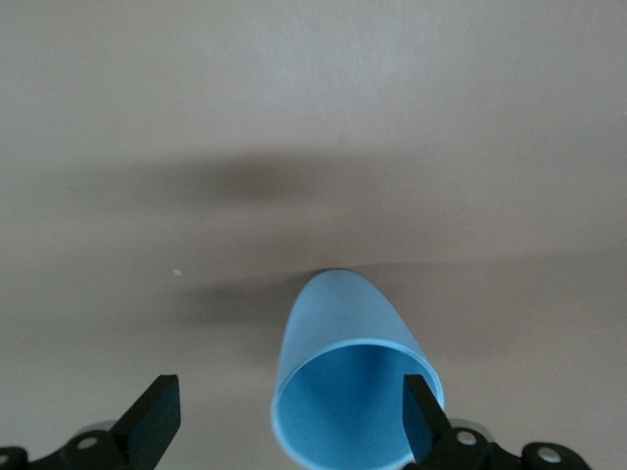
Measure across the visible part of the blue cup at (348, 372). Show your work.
Real size ≈ 7.6 cm
Edge pixels: (279, 361), (442, 388)
Size in pixels = √((442 − 279)² + (388 − 361)²) = 165 px
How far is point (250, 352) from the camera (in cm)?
28.4
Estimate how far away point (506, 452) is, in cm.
10.5
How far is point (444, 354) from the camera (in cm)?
29.4
